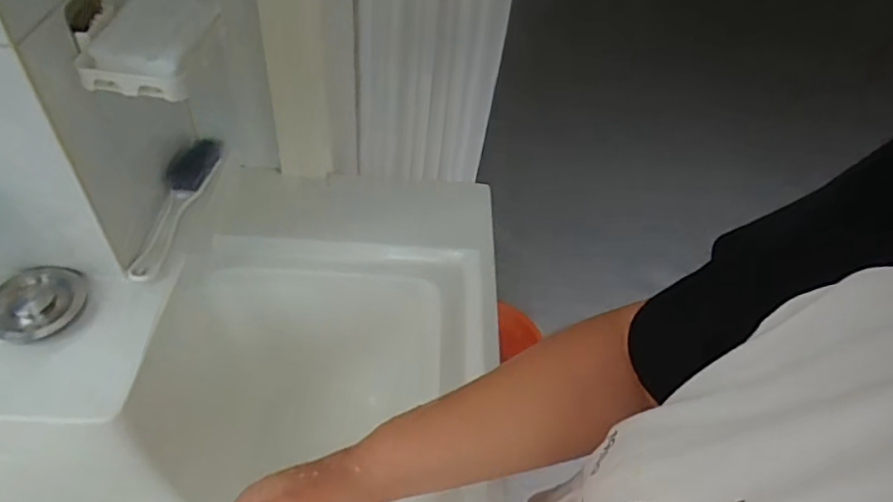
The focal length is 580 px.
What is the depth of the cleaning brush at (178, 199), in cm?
64.1
